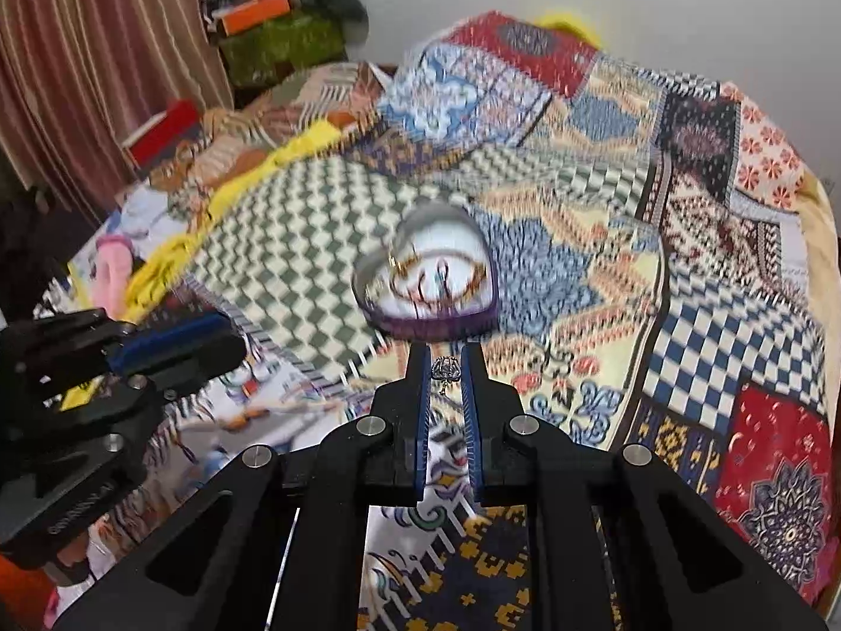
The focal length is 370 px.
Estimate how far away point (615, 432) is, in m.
0.17
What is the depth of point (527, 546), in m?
0.13
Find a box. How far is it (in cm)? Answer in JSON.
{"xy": [430, 276], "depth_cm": 24.7}
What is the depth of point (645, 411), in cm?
17.8
